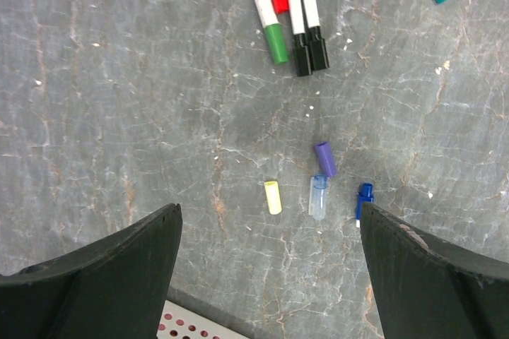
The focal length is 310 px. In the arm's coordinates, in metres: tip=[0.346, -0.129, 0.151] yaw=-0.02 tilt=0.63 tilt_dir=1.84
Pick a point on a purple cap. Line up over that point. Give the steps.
Purple cap: at (324, 147)
Spot straight below the gripper: (301, 148)
Offset right in the picture ≈ 0.021 m
Offset up in the picture ≈ 0.003 m
Picture right, in the arm's axes = (cos(yaw), sin(yaw)) = (cos(-0.02), sin(-0.02)) = (1.000, -0.020)
Picture up, in the arm's axes = (-sin(yaw), cos(yaw)) = (0.020, 1.000)
Move = offset right * picture right + offset up * picture up = 0.021 * (1.000, -0.020) + 0.003 * (0.020, 1.000) = (0.021, 0.003) m
Target = tip + move = (0.346, -0.129) + (0.021, 0.003) = (0.367, -0.126) m
Distance to move = sqrt(0.021^2 + 0.003^2) = 0.021 m
Lined up before the move (within 0.02 m)? 0.021 >= 0.02, so no
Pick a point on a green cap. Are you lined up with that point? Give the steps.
Green cap: at (273, 34)
Spot straight below the gripper: (301, 148)
Offset right in the picture ≈ -0.022 m
Offset up in the picture ≈ 0.096 m
Picture right, in the arm's axes = (cos(yaw), sin(yaw)) = (cos(-0.02), sin(-0.02)) = (1.000, -0.020)
Picture up, in the arm's axes = (-sin(yaw), cos(yaw)) = (0.020, 1.000)
Move = offset right * picture right + offset up * picture up = -0.022 * (1.000, -0.020) + 0.096 * (0.020, 1.000) = (-0.020, 0.096) m
Target = tip + move = (0.346, -0.129) + (-0.020, 0.096) = (0.326, -0.033) m
Distance to move = sqrt((-0.020)^2 + 0.096^2) = 0.098 m
Lined up (within 0.02 m)? 0.098 >= 0.02, so no
